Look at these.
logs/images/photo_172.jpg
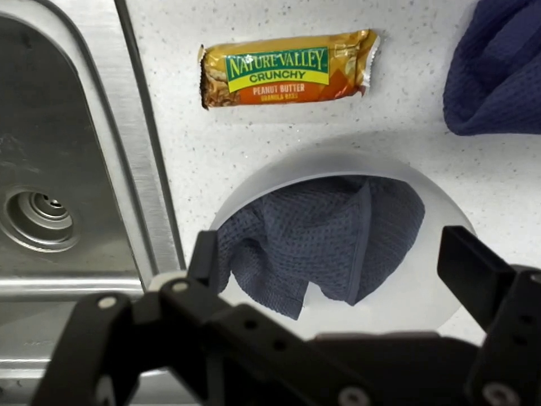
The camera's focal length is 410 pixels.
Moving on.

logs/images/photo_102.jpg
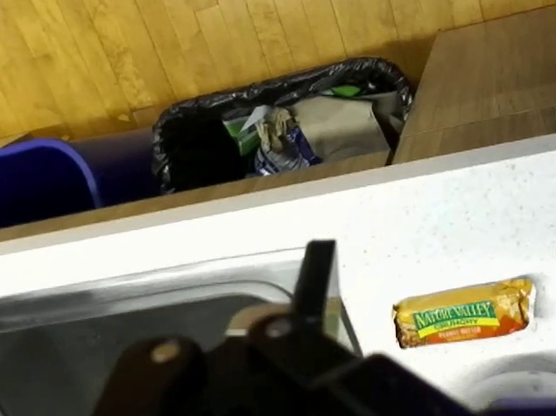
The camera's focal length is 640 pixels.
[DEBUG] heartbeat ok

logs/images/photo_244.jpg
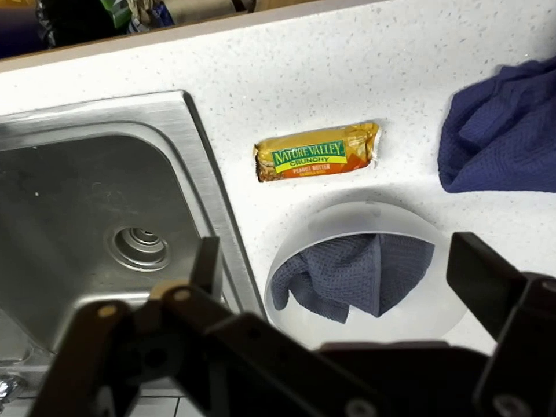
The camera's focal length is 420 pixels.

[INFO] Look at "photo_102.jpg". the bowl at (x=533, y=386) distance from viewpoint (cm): 51
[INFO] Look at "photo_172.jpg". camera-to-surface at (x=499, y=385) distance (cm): 7
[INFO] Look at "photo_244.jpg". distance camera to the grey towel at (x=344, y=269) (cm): 42
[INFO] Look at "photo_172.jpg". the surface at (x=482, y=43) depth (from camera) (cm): 28
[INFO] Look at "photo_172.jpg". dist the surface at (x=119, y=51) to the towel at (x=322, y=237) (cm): 19
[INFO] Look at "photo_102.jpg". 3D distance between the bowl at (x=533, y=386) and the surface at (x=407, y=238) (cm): 16
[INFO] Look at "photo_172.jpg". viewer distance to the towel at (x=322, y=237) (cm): 29
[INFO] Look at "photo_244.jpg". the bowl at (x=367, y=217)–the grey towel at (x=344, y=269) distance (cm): 6
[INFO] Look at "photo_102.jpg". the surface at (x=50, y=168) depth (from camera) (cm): 108
